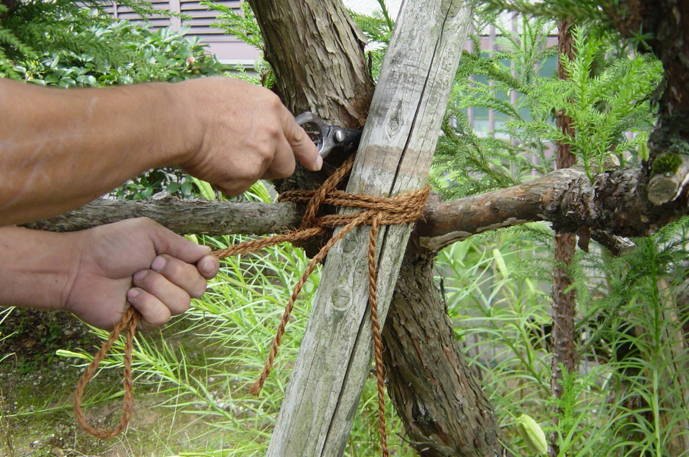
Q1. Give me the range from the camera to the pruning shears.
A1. 658 mm

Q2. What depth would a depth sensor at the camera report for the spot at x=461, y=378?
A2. 804 mm

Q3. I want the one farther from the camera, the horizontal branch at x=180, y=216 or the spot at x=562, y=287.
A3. the spot at x=562, y=287

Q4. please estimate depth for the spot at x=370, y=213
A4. 617 mm

